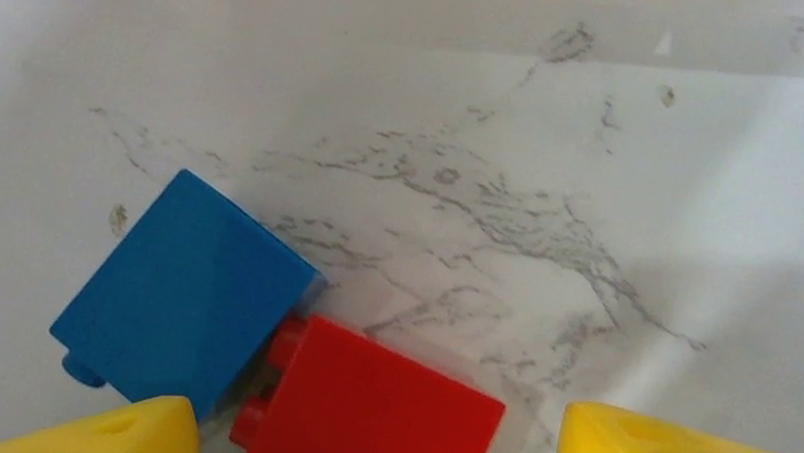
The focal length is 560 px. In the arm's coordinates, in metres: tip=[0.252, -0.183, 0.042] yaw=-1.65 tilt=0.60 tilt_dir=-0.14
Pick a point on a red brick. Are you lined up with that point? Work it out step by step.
Red brick: pixel (373, 435)
Where the gripper would land if it went straight down: (377, 423)
Gap right in the image ≈ -0.001 m
Gap up in the image ≈ -0.002 m
Image right, in the arm's axes = (cos(yaw), sin(yaw)) = (cos(-1.65), sin(-1.65)) = (-0.079, -0.997)
Image up, in the arm's axes = (-sin(yaw), cos(yaw)) = (0.997, -0.079)
Move = gap right × image right + gap up × image up = -0.001 × (-0.079, -0.997) + (-0.002) × (0.997, -0.079) = (-0.002, 0.001) m
New position = tip + move = (0.252, -0.183) + (-0.002, 0.001) = (0.250, -0.182) m
Length of the move = √((-0.002)² + 0.001²) = 0.002 m
Lined up (within 0.02 m)? 0.002 < 0.02, so yes
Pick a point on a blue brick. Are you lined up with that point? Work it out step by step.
Blue brick: pixel (181, 290)
Where the gripper would land if it went straight down: (377, 423)
Gap right in the image ≈ -0.036 m
Gap up in the image ≈ 0.023 m
Image right, in the arm's axes = (cos(yaw), sin(yaw)) = (cos(-1.65), sin(-1.65)) = (-0.079, -0.997)
Image up, in the arm's axes = (-sin(yaw), cos(yaw)) = (0.997, -0.079)
Move = gap right × image right + gap up × image up = -0.036 × (-0.079, -0.997) + 0.023 × (0.997, -0.079) = (0.026, 0.034) m
New position = tip + move = (0.252, -0.183) + (0.026, 0.034) = (0.278, -0.149) m
Length of the move = √(0.026² + 0.034²) = 0.043 m
Lined up (within 0.02 m)? 0.043 ≥ 0.02, so no
